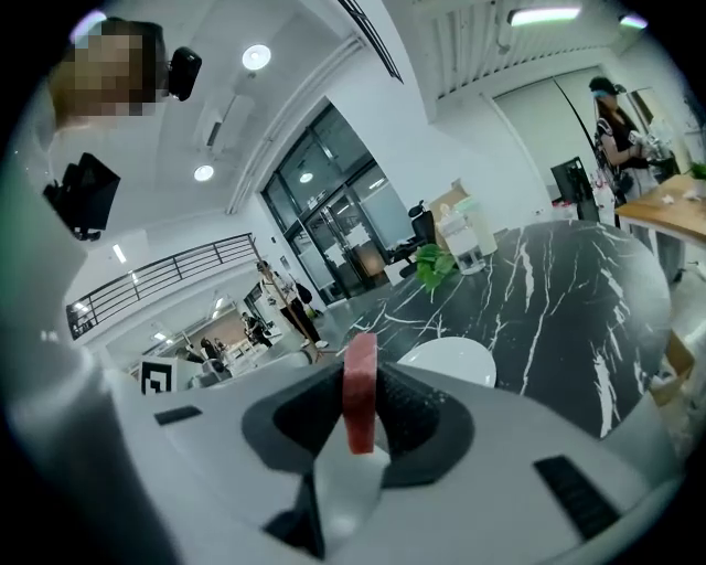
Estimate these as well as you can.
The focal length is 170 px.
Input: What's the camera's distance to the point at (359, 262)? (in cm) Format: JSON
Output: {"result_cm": 414.0}
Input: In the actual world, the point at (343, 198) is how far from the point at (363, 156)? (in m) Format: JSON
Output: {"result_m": 1.039}
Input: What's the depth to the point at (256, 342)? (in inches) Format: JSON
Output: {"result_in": 199.8}
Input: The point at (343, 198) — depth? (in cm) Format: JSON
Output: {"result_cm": 367.5}
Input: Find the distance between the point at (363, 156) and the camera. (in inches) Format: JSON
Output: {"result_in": 118.7}
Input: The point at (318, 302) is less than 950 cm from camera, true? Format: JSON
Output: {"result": true}
